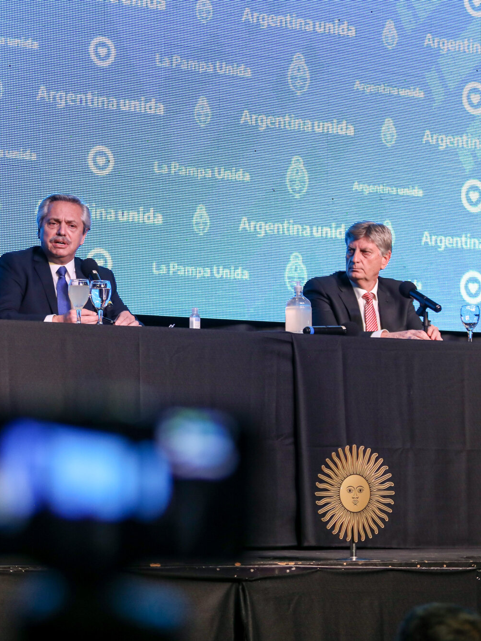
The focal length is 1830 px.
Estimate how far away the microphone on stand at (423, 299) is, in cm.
669.5
